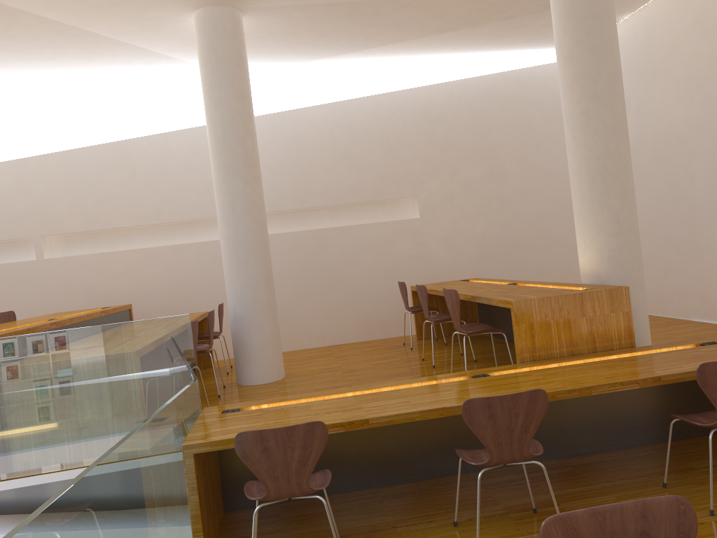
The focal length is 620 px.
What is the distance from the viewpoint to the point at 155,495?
8.51ft

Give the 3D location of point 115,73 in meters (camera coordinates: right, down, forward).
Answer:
(-2.62, -2.11, 6.68)

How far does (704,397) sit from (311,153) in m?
4.86

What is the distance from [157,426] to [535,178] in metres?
6.03

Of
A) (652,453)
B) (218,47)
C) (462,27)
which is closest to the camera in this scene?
(652,453)

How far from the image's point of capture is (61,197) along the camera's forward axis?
22.9 ft

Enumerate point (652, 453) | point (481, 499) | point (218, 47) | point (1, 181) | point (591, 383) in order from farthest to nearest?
point (1, 181)
point (218, 47)
point (652, 453)
point (481, 499)
point (591, 383)

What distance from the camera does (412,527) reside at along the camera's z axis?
3062 millimetres

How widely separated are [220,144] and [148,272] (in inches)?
94.6

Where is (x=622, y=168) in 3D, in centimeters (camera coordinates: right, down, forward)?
(184, -70, 432)

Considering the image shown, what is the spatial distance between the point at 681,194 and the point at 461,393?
4.11m

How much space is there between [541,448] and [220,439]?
1.45m

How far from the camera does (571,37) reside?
4.36m

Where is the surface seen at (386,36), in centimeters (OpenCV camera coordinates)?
(28, -239, 637)

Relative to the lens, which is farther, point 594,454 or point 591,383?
point 594,454

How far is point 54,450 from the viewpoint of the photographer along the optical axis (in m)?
3.42

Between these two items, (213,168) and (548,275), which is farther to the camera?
(548,275)

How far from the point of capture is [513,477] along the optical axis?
3.56 m

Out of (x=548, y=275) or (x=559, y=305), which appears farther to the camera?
(x=548, y=275)

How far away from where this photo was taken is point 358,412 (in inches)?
119

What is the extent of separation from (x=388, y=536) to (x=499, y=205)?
5235 millimetres

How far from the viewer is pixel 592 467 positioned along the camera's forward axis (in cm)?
357

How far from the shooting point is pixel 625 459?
3644 millimetres
